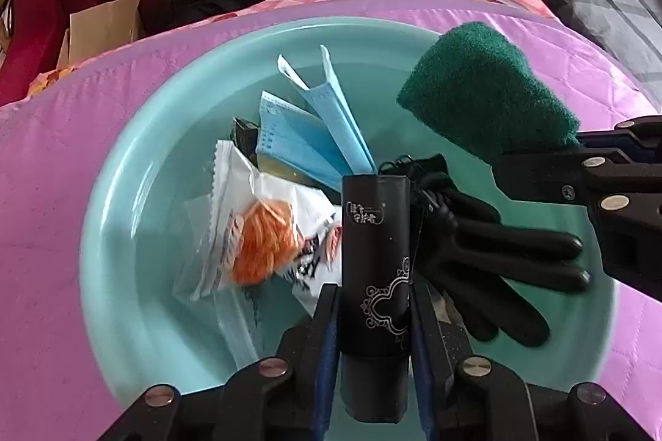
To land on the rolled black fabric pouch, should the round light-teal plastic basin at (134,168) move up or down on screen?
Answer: down
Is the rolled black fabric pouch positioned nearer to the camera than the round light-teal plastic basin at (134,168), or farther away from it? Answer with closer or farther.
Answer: closer
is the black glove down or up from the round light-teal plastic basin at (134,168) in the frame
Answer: down
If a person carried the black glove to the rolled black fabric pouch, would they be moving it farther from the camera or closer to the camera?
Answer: closer
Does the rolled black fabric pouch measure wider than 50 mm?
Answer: no
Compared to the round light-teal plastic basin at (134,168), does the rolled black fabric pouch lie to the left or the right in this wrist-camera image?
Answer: right
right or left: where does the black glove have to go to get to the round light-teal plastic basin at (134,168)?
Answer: left
